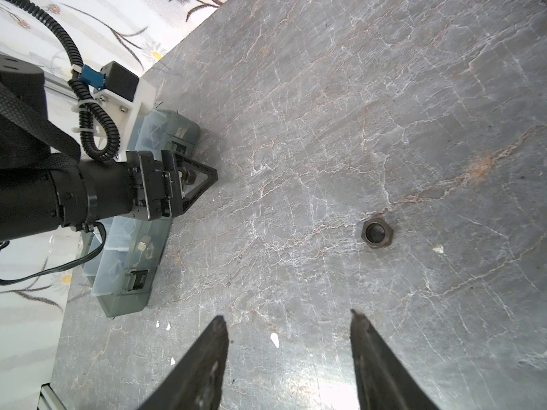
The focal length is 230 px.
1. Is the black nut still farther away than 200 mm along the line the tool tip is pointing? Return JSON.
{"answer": false}
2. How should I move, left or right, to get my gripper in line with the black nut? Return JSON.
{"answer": "right"}
